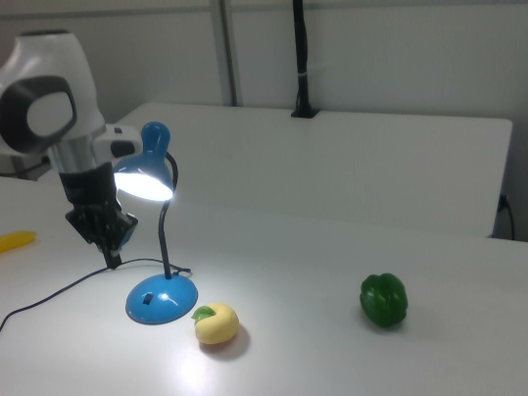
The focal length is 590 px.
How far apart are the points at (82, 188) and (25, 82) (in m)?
0.18
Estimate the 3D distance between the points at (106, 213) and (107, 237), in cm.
4.5
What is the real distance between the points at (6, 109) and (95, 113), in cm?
14.4
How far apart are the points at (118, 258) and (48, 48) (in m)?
0.33
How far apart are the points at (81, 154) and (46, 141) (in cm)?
8.0
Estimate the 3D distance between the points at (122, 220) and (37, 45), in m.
0.26
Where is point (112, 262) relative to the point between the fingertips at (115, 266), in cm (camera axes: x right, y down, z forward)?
-0.1, -0.7, -1.8
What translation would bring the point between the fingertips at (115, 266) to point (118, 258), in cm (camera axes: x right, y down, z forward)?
0.8, -1.3, -1.8
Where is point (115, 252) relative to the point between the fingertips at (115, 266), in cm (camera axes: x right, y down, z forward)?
0.5, -2.2, -2.6
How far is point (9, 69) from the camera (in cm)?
71.3
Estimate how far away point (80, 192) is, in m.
0.83
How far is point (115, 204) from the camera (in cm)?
86.7
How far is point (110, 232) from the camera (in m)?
0.90
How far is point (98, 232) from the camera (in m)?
0.89
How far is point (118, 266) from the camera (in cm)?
92.9
